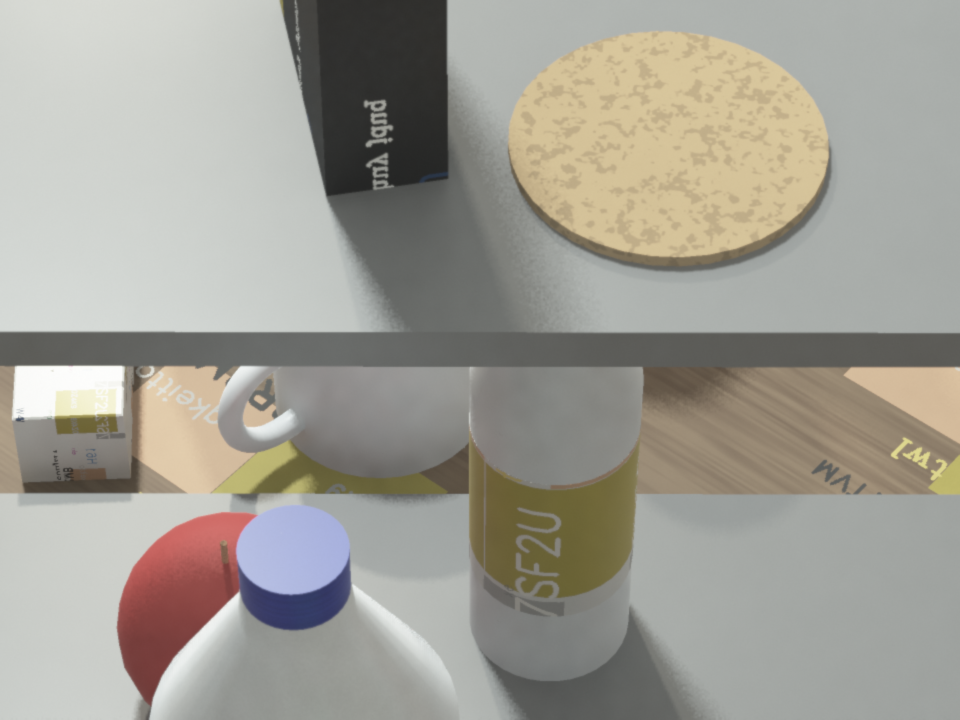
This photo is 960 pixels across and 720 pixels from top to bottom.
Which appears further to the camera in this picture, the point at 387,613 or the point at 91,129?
the point at 91,129

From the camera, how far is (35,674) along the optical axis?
1.174 metres

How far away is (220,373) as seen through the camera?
1292 mm

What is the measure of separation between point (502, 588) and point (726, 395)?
0.608 feet

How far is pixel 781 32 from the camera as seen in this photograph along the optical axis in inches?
39.40

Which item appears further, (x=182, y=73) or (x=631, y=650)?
(x=631, y=650)

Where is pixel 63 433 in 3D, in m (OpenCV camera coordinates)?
(-0.162, 0.029, 1.232)

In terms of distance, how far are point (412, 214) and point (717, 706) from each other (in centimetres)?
29.7

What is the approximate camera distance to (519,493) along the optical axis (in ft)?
3.588

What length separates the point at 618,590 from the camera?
115.1cm

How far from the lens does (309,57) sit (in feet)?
3.076

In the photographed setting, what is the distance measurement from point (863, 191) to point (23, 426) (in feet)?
1.338

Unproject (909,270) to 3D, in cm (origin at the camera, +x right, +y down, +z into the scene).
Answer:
(12.7, -2.6, 93.3)

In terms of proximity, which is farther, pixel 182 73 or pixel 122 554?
pixel 122 554

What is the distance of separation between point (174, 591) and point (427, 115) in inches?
9.86

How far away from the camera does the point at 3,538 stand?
3.990 feet

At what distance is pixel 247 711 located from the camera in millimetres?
857
